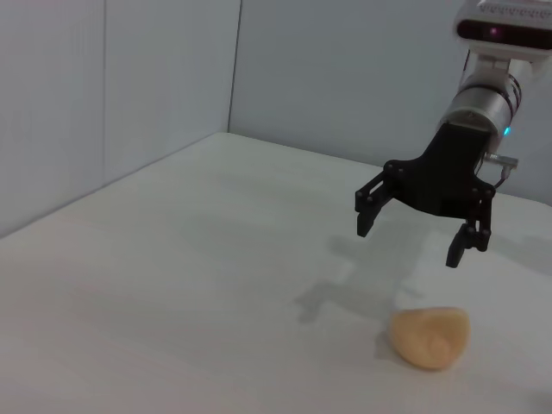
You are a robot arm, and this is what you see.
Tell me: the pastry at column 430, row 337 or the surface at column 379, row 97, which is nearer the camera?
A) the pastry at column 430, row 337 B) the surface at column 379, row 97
A) the pastry at column 430, row 337
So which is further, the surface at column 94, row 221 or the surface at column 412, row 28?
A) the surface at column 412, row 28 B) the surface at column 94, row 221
A) the surface at column 412, row 28
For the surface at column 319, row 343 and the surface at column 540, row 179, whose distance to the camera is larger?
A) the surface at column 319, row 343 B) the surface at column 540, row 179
B) the surface at column 540, row 179
